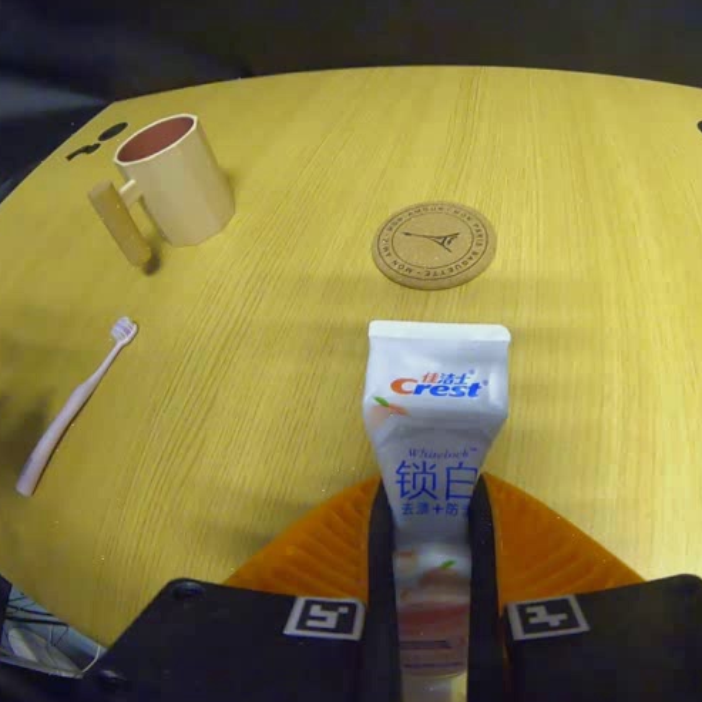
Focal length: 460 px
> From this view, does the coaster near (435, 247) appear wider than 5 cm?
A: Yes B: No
A: Yes
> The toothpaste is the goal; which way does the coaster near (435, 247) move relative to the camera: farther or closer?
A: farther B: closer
B: closer
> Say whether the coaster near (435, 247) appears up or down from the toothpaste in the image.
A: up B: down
A: up
